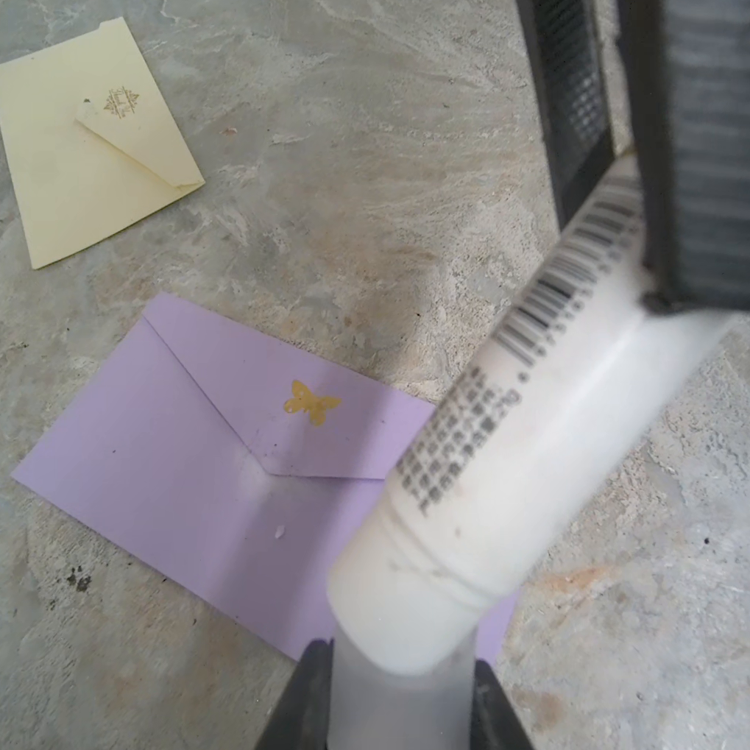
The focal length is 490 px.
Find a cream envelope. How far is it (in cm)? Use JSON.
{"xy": [84, 144], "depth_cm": 33.3}
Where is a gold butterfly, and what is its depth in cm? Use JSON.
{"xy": [310, 401], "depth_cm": 22.8}
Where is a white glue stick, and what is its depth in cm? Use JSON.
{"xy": [514, 450], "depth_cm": 6.4}
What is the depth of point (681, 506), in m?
0.193
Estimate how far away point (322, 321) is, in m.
0.252
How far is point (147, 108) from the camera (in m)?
0.342
